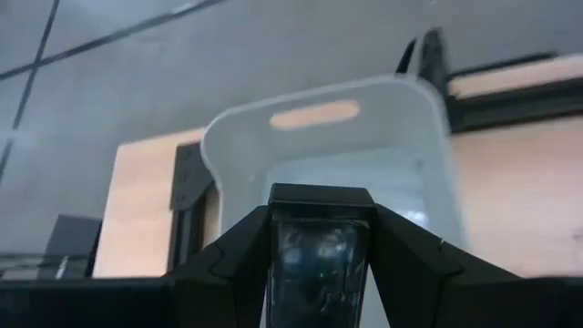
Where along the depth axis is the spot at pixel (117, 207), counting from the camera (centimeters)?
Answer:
30.4 centimeters
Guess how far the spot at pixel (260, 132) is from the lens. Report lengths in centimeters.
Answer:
19.6 centimeters
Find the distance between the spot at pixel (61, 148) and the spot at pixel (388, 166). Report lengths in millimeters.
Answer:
2204 millimeters
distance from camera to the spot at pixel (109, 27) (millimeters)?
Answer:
2123 millimeters
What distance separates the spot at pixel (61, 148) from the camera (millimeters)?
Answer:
1816 millimeters
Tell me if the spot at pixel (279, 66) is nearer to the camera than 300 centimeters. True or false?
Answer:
true
